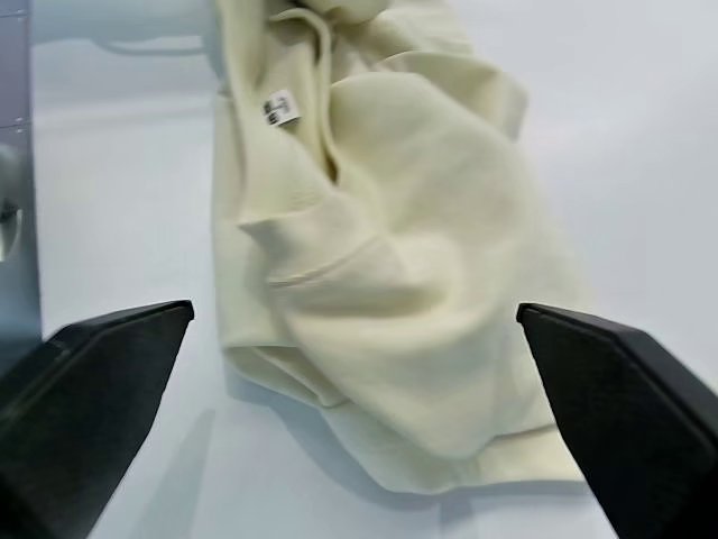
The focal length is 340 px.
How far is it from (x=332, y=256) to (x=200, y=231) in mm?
90

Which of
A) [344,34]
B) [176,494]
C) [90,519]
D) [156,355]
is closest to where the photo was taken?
[90,519]

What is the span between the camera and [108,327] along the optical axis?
0.068m

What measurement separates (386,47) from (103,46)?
5.97 inches

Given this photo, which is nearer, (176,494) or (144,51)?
(176,494)

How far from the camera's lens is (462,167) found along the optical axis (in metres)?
0.122

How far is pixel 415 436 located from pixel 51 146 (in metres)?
0.199

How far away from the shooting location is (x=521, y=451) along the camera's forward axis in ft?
0.414

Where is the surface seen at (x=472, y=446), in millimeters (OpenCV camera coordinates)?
(38, 53, 114)

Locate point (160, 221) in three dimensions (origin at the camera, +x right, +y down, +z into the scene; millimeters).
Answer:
(-86, -29, 150)

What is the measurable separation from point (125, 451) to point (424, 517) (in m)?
0.099

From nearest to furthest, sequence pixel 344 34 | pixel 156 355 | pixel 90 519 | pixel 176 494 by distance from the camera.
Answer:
pixel 90 519 → pixel 156 355 → pixel 176 494 → pixel 344 34

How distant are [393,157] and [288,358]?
3.28 inches

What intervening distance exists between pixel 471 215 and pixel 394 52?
122mm

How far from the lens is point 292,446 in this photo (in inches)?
4.90

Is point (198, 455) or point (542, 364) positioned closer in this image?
point (542, 364)

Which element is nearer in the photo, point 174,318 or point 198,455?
point 174,318

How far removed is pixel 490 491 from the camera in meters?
0.127

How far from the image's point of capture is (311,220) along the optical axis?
92 mm

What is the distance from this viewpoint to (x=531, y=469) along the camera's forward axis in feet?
0.413

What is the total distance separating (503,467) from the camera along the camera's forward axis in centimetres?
12.5

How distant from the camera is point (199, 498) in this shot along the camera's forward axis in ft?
0.373

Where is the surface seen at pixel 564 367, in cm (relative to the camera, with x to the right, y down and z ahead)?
(4.8, 1.8, 7.8)
